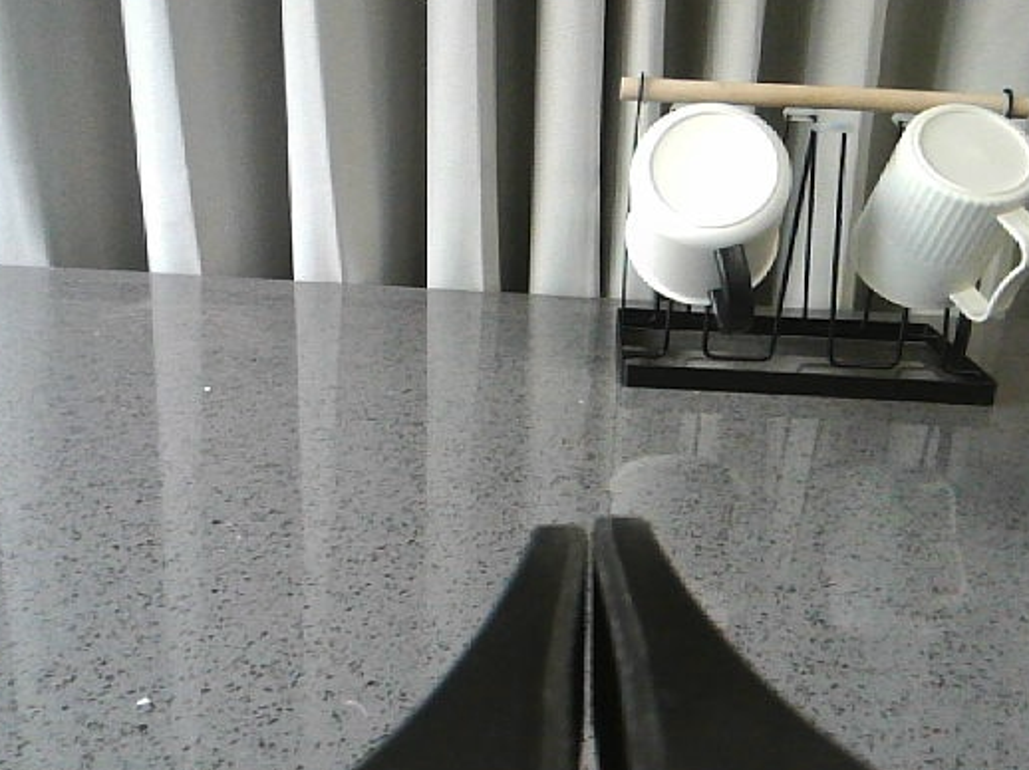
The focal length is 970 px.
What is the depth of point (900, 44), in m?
0.754
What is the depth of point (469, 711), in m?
0.074
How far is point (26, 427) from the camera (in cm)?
47.8
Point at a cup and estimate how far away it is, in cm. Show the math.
Pixel: (956, 183)
Edges: (915, 309), (1011, 124)
Size in the image = √((1011 - 915)² + (309 - 124)²) = 208 px
Real size ≈ 11.4 cm
Depth = focal length × real size / size in the image = 970 × 11.4 / 208 = 53.2 cm
